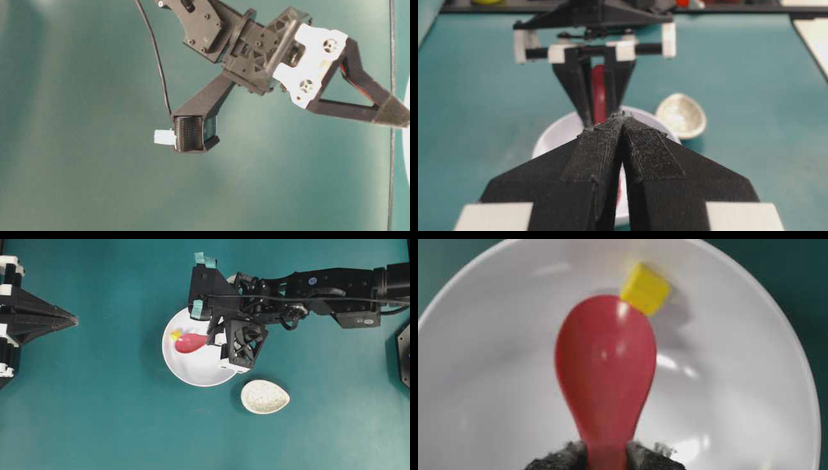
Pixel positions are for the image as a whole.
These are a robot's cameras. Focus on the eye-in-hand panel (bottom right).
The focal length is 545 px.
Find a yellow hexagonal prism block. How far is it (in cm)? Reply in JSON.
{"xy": [646, 289], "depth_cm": 20.1}
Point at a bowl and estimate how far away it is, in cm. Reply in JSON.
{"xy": [744, 417], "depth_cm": 21.8}
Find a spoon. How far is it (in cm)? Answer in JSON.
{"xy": [603, 384], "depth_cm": 16.6}
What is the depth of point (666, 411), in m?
0.242
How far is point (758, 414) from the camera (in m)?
0.211
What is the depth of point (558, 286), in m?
0.218
